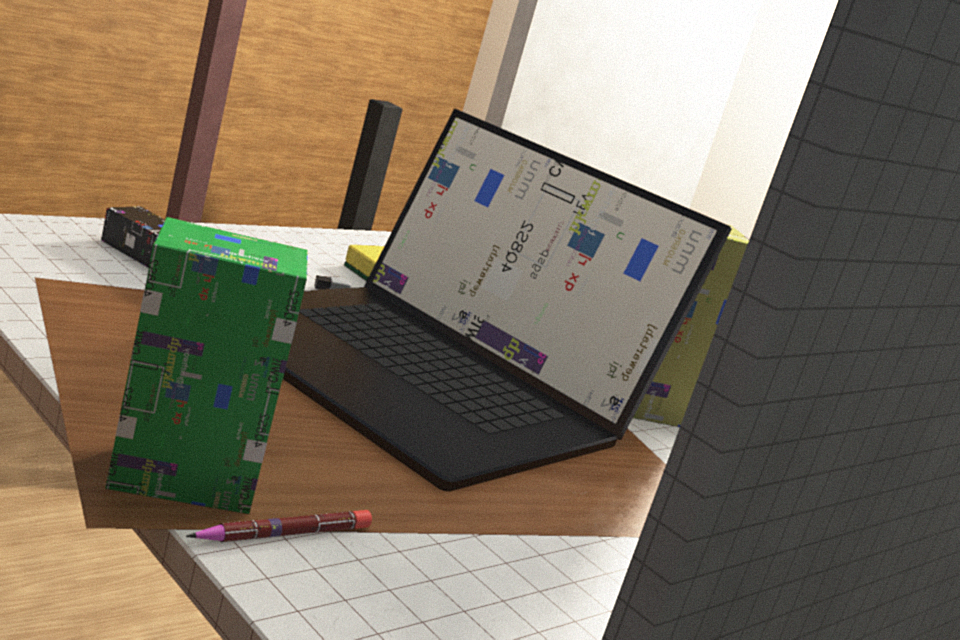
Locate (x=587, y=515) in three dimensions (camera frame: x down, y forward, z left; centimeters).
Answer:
(15.6, 91.1, -8.6)

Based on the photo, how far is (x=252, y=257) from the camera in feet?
2.38

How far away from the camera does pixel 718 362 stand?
1.358 feet

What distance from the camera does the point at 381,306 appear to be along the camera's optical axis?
1204 millimetres

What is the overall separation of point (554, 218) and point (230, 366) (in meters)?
0.49

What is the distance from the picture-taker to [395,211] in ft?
15.53

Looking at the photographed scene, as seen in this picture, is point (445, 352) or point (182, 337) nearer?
point (182, 337)

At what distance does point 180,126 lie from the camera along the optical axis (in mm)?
3895

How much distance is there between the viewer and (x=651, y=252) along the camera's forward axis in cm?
107.5

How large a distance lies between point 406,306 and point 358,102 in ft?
10.74

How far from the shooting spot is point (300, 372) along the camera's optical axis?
98.6cm

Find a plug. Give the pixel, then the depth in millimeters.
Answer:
(330, 283), 1234 millimeters

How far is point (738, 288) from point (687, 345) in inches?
28.47

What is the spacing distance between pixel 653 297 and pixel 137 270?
50.9 centimetres

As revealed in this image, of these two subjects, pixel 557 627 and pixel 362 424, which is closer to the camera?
pixel 557 627

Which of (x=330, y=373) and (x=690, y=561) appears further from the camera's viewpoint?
(x=330, y=373)

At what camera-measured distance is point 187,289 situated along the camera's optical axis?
2.327 ft

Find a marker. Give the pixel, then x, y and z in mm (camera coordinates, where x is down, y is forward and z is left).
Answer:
(285,526), at (136, 751, 128)

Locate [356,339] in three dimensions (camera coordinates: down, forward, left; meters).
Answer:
(0.019, 1.095, 0.118)
